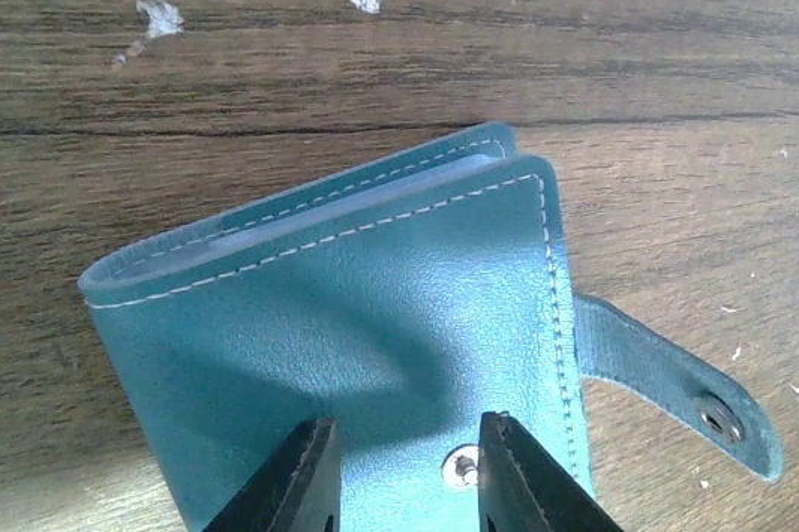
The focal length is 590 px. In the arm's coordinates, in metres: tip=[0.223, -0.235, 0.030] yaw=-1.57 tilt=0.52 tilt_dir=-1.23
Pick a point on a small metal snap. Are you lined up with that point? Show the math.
Small metal snap: pixel (457, 469)
Spot straight below the gripper: (405, 447)
Offset right in the image ≈ 0.010 m
Offset up in the image ≈ -0.007 m
Image right, in the arm's axes = (cos(yaw), sin(yaw)) = (cos(-1.57), sin(-1.57)) = (0.001, -1.000)
Image up, in the arm's axes = (-sin(yaw), cos(yaw)) = (1.000, 0.001)
Move = offset right · image right + offset up · image up = 0.010 · (0.001, -1.000) + (-0.007) · (1.000, 0.001) = (-0.007, -0.010) m
Goal = tip + move = (0.223, -0.235) + (-0.007, -0.010) = (0.216, -0.245) m
Distance to move = √((-0.007)² + (-0.010)²) = 0.012 m
Lined up (within 0.02 m)? 0.012 < 0.02, so yes
